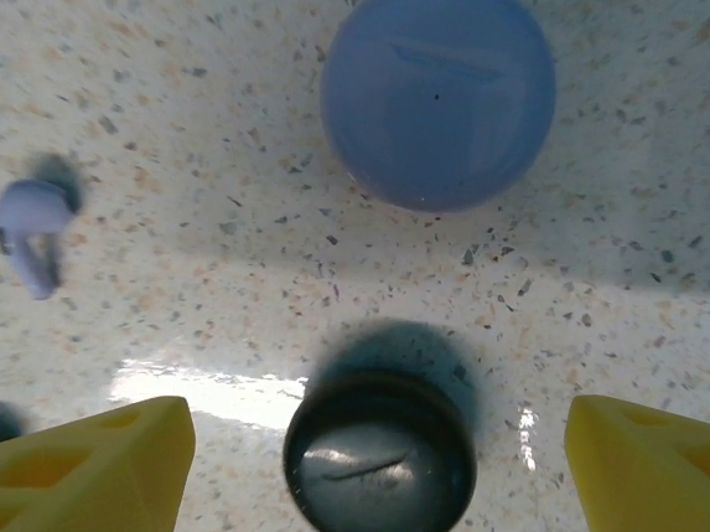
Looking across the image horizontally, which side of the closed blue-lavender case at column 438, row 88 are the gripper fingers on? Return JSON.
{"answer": "left"}

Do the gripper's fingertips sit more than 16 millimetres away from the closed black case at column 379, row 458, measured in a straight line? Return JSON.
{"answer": true}

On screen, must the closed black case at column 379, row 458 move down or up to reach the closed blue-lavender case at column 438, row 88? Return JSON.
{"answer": "up"}

